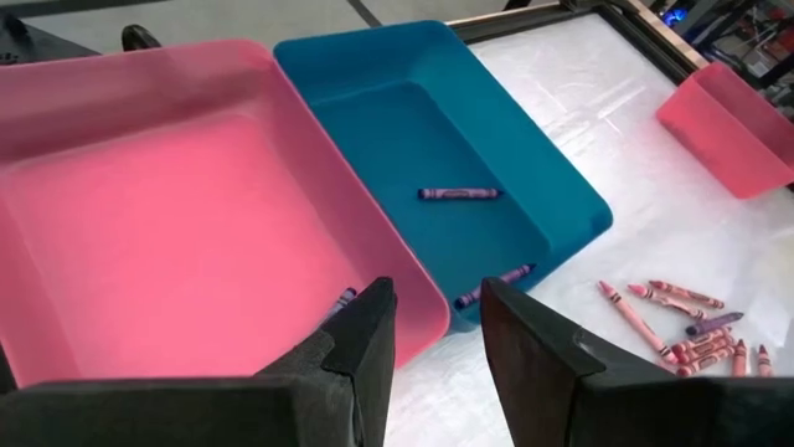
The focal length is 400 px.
1. For a straight-on approach to the purple crayon @ [707, 324], what lateral and vertical repositioning does the gripper need first (centimeters)? Roughly is fine.
31 cm right, then 18 cm down.
2. How far does the TCP still need to travel forward to reach the level of the purple crayon @ [707, 324] (centimeters)? Roughly is fine.
26 cm.
3. How far forward along the tool axis does the blue tray @ [428, 128] sit relative to the gripper's fingertips (centimeters)? Roughly is fine.
32 cm.
